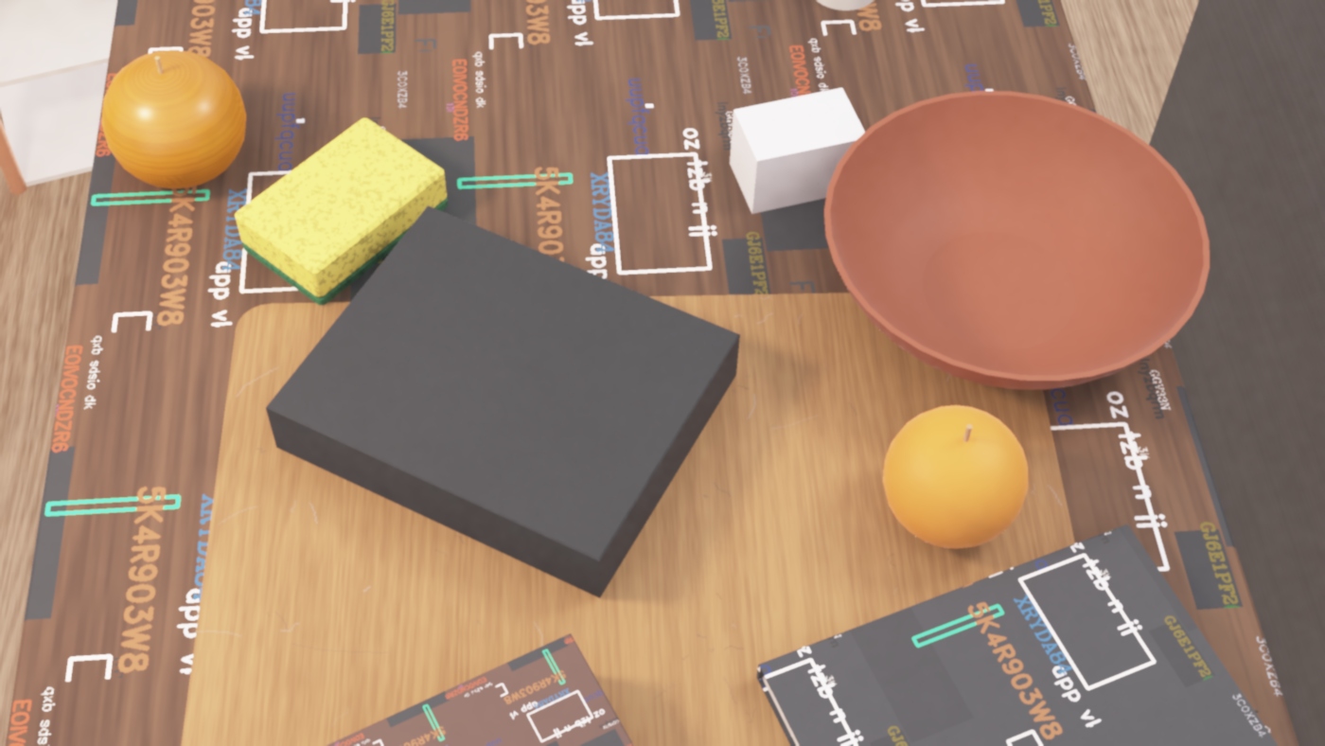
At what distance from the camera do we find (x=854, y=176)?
897mm

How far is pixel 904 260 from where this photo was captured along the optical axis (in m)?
0.911

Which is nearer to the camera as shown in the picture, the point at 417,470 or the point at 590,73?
the point at 417,470

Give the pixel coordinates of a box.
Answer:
(507, 397)

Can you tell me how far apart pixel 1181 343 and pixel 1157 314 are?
2.934ft

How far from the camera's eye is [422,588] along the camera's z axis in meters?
0.796

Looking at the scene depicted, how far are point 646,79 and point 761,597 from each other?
337mm

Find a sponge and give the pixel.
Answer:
(341, 210)

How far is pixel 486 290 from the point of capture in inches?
33.71

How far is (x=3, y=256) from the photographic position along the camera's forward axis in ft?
5.949

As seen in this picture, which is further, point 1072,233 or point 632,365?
point 1072,233

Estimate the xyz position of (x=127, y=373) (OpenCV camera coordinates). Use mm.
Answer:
(-263, 0, 865)

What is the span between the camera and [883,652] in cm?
76.7

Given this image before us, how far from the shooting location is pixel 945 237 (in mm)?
923

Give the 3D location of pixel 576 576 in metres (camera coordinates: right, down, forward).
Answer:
(-0.038, 0.091, 0.789)

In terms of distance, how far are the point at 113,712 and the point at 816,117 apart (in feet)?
1.491

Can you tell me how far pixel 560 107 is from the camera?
98.0 centimetres

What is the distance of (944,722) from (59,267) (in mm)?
1316
